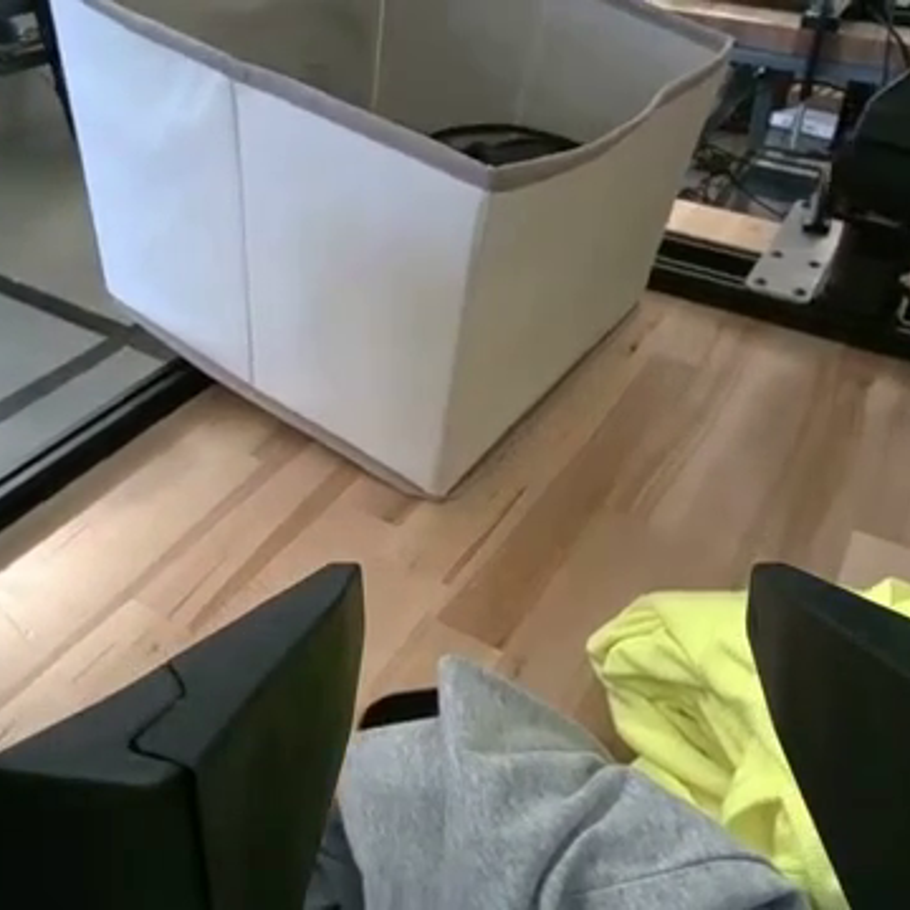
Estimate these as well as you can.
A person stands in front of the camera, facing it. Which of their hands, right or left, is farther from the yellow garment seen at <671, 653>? right
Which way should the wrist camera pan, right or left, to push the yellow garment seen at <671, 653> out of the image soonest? left
